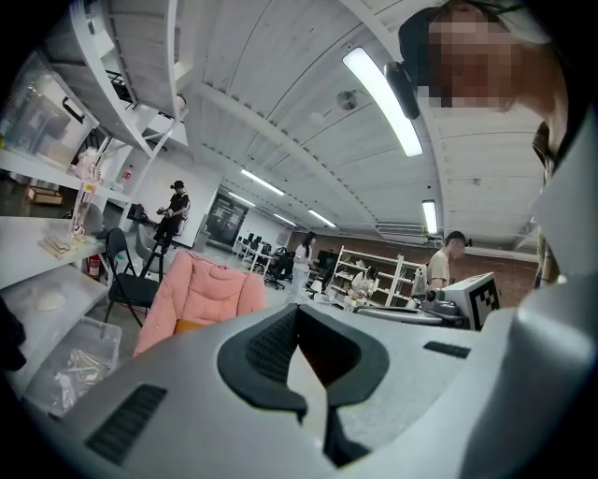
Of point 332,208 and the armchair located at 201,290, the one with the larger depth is point 332,208.
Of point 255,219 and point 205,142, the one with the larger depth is point 255,219.
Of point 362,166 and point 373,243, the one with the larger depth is point 373,243.
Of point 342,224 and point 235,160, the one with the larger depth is point 342,224.
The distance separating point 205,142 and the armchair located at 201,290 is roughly 3.91 m.
